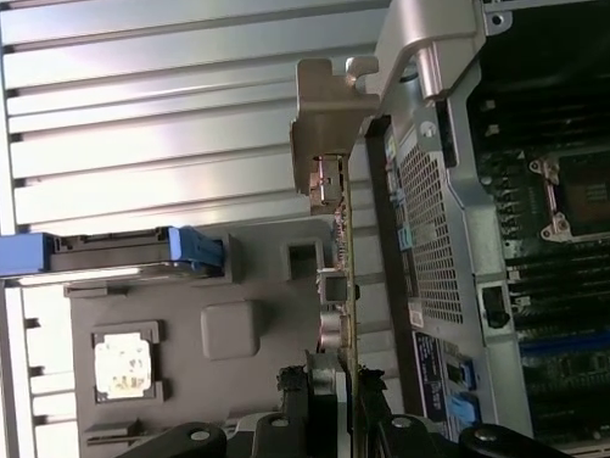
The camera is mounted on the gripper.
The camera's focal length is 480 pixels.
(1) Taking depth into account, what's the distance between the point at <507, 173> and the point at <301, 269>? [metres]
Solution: about 0.183 metres
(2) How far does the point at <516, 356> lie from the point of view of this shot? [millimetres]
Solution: about 227 millimetres
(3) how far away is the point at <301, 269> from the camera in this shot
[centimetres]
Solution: about 38.5 centimetres
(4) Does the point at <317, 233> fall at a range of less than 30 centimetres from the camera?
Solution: no
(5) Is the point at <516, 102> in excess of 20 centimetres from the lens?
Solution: yes
